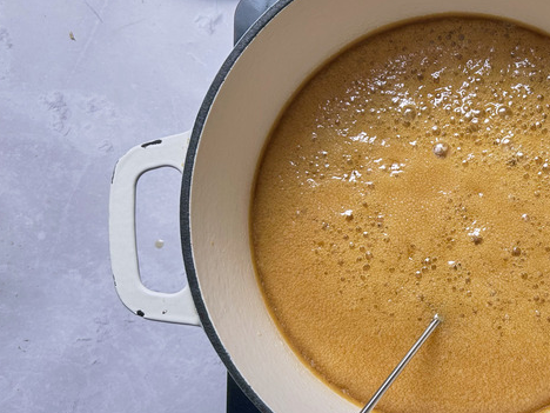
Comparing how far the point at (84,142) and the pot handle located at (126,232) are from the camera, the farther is the point at (84,142).
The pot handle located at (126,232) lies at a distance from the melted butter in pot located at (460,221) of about 180 mm.
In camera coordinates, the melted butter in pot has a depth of 623 mm.
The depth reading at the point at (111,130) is 713 mm.
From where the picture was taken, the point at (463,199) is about 624 mm away.
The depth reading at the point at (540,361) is 622 mm.
